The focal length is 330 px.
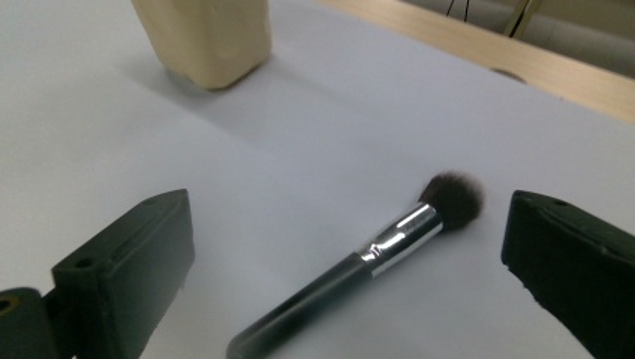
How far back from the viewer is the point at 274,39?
0.312 metres

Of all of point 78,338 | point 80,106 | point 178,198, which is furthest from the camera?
point 80,106

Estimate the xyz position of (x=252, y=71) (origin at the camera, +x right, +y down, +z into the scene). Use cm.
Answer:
(-5.7, -9.5, 28.5)

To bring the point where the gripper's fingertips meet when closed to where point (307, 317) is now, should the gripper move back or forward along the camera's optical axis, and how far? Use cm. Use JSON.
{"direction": "forward", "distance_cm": 4.5}

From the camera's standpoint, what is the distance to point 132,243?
6.5 cm

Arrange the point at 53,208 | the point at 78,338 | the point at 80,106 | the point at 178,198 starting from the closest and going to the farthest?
the point at 78,338 → the point at 178,198 → the point at 53,208 → the point at 80,106

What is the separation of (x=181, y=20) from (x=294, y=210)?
0.478ft

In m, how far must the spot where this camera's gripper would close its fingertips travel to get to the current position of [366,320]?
0.088

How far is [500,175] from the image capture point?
0.723 feet

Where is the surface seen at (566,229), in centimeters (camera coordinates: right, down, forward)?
(5.2, 1.1, 6.7)

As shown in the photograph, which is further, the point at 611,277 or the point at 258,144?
the point at 258,144

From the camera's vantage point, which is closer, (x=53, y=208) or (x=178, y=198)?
(x=178, y=198)

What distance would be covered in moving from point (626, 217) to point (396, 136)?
151mm

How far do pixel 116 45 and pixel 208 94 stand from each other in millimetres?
125

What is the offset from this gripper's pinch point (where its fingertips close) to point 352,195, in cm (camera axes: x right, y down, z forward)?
(1.4, 0.4, 9.9)

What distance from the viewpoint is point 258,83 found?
276mm

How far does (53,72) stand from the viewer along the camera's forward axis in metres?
0.284

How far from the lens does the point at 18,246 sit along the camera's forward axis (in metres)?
0.190

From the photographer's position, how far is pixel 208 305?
0.171m

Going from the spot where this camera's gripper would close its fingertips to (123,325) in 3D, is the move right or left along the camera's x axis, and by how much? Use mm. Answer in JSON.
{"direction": "left", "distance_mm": 45}

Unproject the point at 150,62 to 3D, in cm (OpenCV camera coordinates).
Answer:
(-15.1, -10.6, 29.3)

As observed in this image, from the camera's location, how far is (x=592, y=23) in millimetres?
1097

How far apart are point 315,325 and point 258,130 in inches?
5.61

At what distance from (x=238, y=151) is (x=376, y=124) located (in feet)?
0.343

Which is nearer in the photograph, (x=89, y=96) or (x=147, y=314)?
(x=147, y=314)

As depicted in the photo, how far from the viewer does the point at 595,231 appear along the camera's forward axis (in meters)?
0.065

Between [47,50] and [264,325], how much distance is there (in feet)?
1.094
